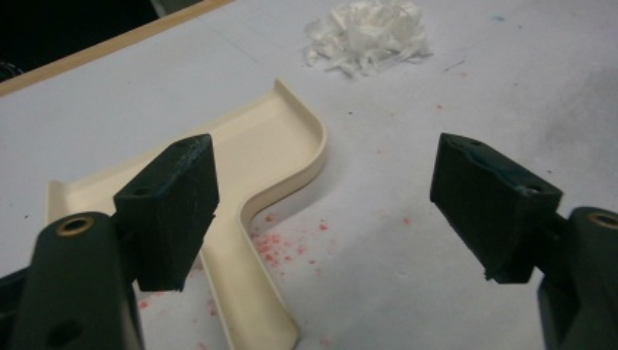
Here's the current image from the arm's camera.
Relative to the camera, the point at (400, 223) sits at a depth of 17.1 cm.
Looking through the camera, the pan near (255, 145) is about 22.8 cm away.
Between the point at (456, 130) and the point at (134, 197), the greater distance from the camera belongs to the point at (456, 130).
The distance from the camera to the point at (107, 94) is 30.7 cm.
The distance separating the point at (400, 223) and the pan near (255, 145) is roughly 11.5 cm.
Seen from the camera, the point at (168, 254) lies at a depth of 7.6 cm.
